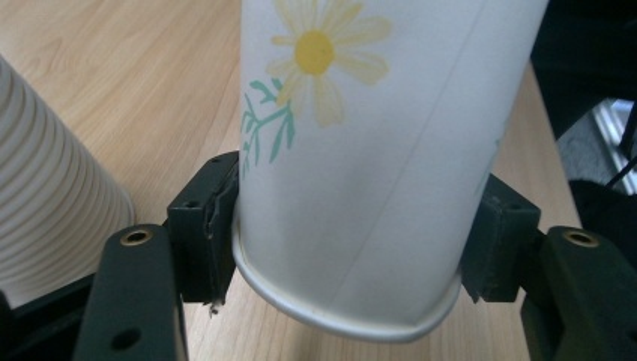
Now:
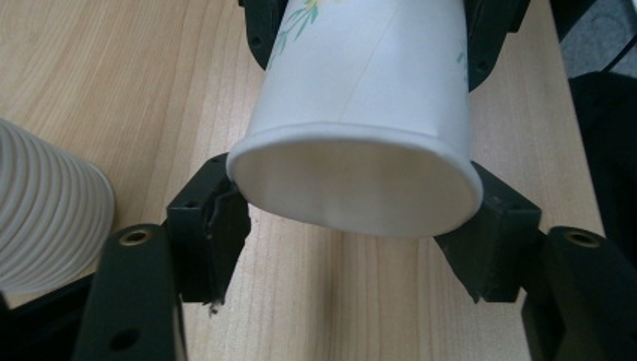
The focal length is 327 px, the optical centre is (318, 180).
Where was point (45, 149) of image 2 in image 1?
[92, 160]
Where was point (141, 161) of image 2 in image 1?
[168, 190]
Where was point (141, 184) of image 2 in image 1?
[164, 211]
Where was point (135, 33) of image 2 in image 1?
[184, 81]
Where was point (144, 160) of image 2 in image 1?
[171, 190]
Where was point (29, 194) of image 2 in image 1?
[71, 197]
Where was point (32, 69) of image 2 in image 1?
[83, 96]
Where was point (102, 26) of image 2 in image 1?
[156, 70]
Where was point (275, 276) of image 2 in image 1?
[285, 321]
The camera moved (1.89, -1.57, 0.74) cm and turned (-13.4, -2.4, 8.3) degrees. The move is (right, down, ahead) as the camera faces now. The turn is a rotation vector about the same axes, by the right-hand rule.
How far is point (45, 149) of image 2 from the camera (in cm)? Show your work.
In image 1: (92, 160)
Lens distortion: small
Corrected for the turn = (92, 160) rotated by (13.4, 2.4, -8.3) degrees = (99, 115)
Disparity in x = 99 - 45 = 54 px
Pixels from centre = 99 - 318 = -219 px
Depth = (focal length * move right - pixels from centre * move ahead) / disparity = (327 * 1.89 - (-219) * 0.74) / 54 = (618.03 - (-162.06)) / 54 = 780.09 / 54 = 14.4 cm
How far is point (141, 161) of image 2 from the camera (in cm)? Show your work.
In image 1: (168, 190)
Lens distortion: small
Corrected for the turn = (168, 190) rotated by (13.4, 2.4, -8.3) degrees = (180, 134)
Disparity in x = 180 - 141 = 39 px
Pixels from centre = 180 - 318 = -138 px
Depth = (focal length * move right - pixels from centre * move ahead) / disparity = (327 * 1.89 - (-138) * 0.74) / 39 = (618.03 - (-102.12)) / 39 = 720.15 / 39 = 18.5 cm
